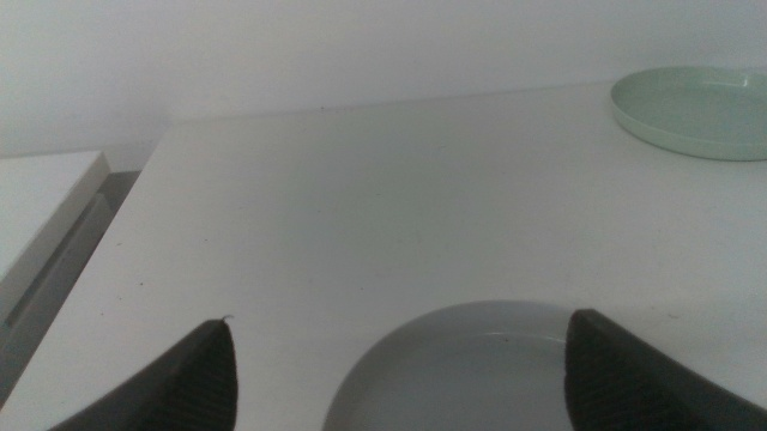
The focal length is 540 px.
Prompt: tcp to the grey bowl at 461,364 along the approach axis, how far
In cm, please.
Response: About 14.7 centimetres along the axis.

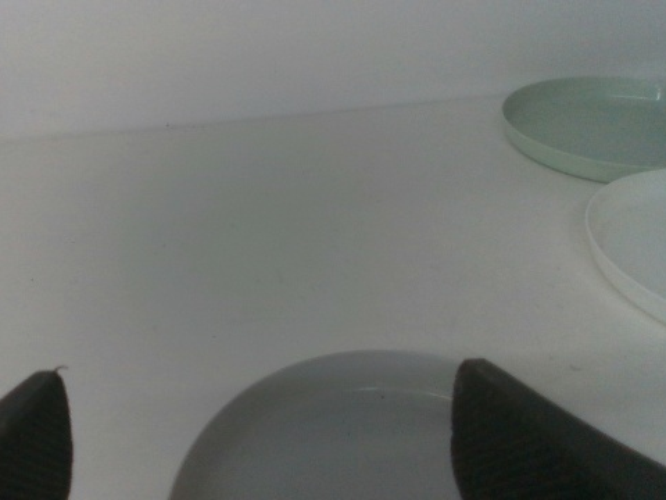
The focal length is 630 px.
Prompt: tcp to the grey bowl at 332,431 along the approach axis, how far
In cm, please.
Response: About 14.2 centimetres along the axis.

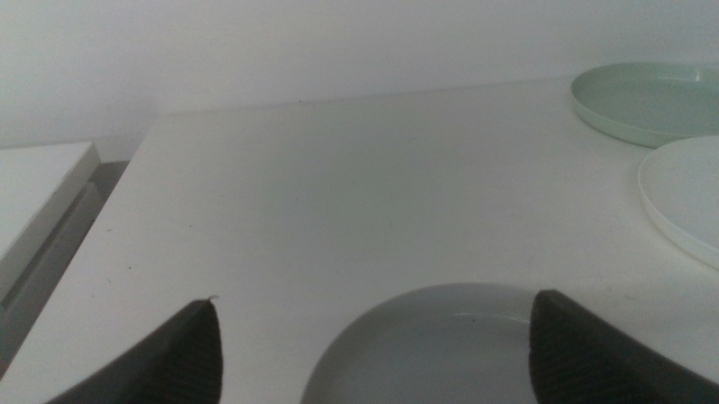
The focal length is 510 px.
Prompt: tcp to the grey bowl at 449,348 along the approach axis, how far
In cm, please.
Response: About 14.1 centimetres along the axis.

